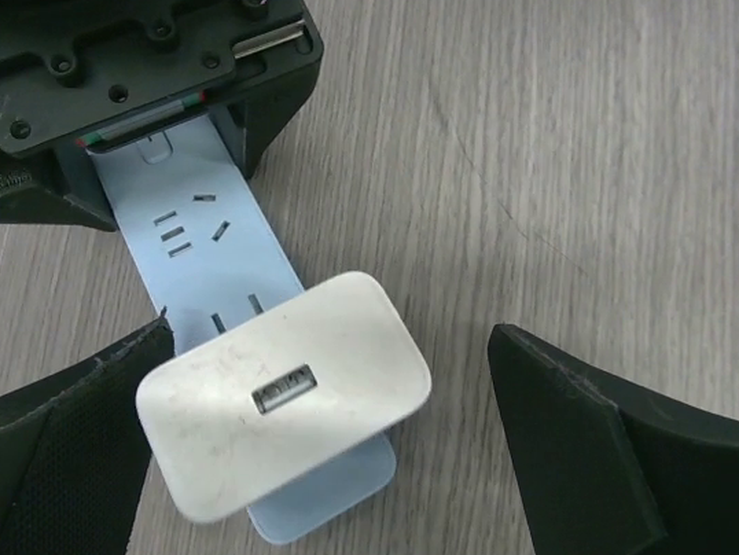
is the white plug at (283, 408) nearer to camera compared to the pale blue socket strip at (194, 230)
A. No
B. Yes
B
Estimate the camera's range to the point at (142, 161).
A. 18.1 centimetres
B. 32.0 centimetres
A
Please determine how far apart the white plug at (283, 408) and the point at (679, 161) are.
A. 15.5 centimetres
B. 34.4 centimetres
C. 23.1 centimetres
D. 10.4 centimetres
A
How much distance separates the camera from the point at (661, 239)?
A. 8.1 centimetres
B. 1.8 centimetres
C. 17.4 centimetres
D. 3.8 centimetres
C
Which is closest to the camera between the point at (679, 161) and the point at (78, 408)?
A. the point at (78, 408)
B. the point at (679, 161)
A
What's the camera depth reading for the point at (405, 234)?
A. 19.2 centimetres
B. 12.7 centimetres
A
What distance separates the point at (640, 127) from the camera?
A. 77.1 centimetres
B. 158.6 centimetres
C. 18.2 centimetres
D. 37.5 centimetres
C
